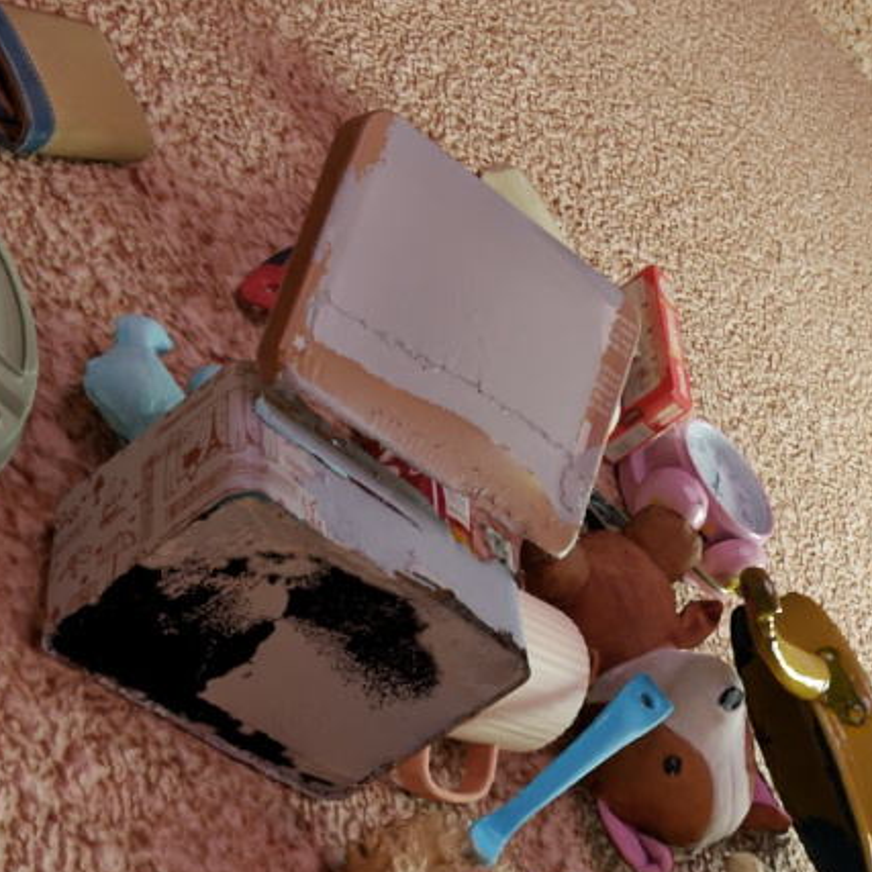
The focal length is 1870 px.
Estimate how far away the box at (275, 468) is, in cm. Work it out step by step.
Edge pixels: (554, 237), (183, 730)
Actual span: about 25.9 cm
Apparent span = sqrt((554 - 183)^2 + (730 - 237)^2) = 617 px
Depth = focal length * actual span / apparent span = 1870 * 25.9 / 617 = 78.5 cm
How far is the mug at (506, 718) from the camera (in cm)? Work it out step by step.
Edge pixels: (559, 610), (424, 800)
Actual span: about 11.4 cm
Apparent span = sqrt((559 - 424)^2 + (800 - 610)^2) = 233 px
Depth = focal length * actual span / apparent span = 1870 * 11.4 / 233 = 91.5 cm
